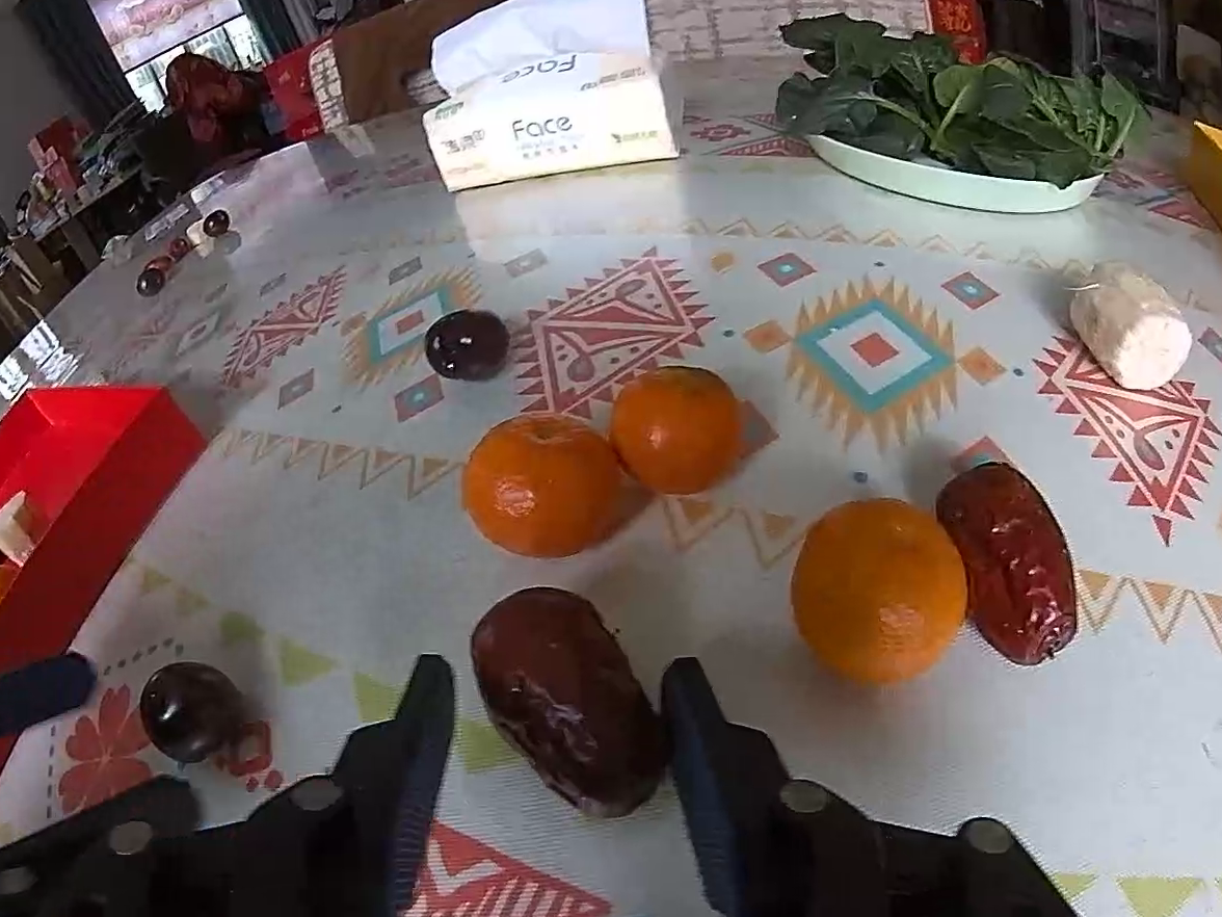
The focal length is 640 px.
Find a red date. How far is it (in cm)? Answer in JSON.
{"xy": [568, 701], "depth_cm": 10.7}
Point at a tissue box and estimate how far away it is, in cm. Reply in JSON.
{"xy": [553, 101], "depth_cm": 29.4}
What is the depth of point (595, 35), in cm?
28.6
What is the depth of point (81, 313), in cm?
55.6
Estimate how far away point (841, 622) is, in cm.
10.5
